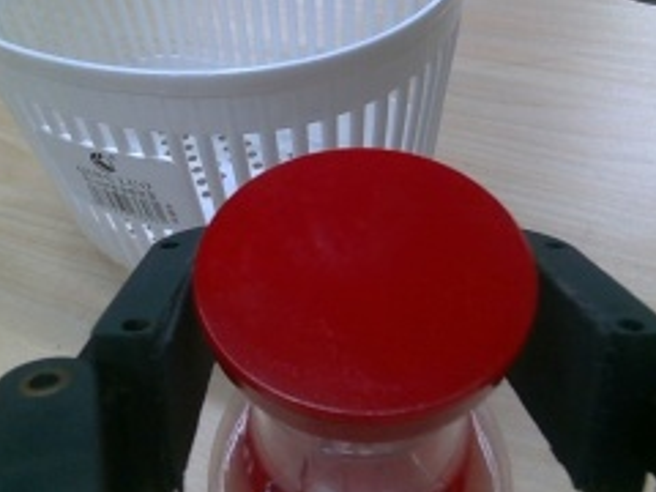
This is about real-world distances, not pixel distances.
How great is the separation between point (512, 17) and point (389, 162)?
299 mm

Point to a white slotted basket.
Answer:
(274,132)

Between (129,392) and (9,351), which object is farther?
(9,351)

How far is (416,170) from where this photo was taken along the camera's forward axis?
86 mm

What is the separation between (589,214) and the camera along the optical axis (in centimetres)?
23.9

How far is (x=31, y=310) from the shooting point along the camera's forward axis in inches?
8.49

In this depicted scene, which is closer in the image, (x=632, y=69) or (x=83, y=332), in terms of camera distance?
(x=83, y=332)

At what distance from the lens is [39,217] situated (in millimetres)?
248

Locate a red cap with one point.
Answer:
(362, 280)

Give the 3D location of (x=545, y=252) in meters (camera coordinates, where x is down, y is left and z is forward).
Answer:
(0.001, -0.032, 0.089)

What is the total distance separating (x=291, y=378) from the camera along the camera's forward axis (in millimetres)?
64

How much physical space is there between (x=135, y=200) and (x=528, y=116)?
0.192 meters

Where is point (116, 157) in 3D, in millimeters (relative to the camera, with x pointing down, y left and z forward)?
(-24, 58, 159)

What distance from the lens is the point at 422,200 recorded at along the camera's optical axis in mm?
82

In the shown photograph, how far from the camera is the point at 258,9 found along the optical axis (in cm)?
23.9

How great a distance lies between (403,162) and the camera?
3.42 inches

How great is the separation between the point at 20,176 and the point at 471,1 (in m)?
0.272

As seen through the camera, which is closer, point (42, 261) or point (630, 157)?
point (42, 261)

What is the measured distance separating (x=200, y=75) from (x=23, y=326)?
0.433ft
